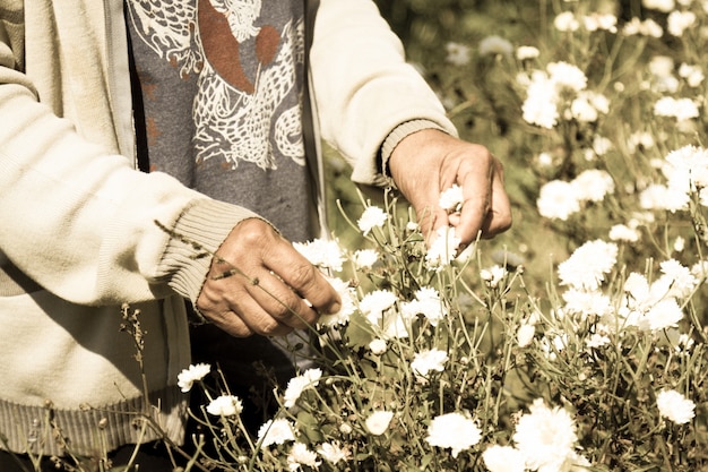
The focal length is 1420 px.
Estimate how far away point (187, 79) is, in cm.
147.5
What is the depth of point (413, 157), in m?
1.423
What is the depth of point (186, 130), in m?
1.482
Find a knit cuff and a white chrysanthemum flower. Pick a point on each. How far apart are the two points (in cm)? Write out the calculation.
Knit cuff: pixel (198, 243), depth ≈ 114.5 cm
White chrysanthemum flower: pixel (588, 265), depth ≈ 121.9 cm
Gap in the image plane ≈ 32.8 cm
Depth gap = 121.9 - 114.5 = 7.4 cm
Distance = sqrt(gap in the image plane^2 + depth gap^2) = sqrt(32.8^2 + 7.4^2) = 33.6 cm
